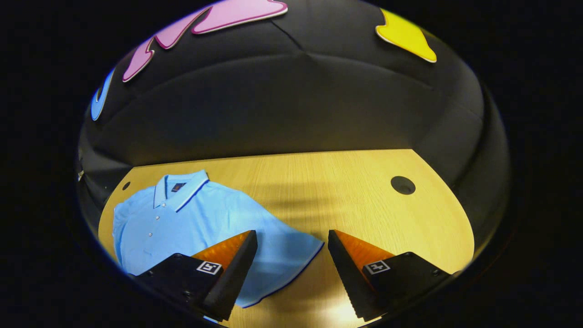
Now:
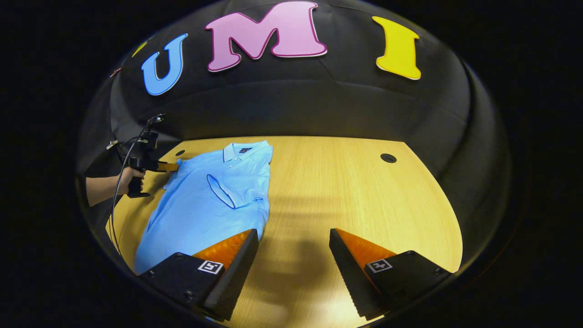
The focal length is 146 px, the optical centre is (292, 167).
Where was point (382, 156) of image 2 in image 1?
[394, 184]
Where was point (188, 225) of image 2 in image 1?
out of view
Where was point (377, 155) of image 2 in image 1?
[386, 184]
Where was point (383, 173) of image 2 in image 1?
[402, 224]
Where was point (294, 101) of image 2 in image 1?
[232, 101]
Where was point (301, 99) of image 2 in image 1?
[245, 95]
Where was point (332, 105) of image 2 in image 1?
[302, 99]
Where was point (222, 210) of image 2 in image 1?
out of view
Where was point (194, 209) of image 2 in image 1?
out of view
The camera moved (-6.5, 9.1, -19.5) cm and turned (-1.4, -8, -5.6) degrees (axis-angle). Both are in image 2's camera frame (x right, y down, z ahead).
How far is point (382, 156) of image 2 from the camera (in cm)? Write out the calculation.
In image 1: (394, 184)
Lens distortion: too large to triangulate
Estimated depth ≈ 39.2 cm
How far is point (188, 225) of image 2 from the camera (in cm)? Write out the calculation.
In image 1: out of view, so can't triangulate
Estimated depth ≈ 23.5 cm
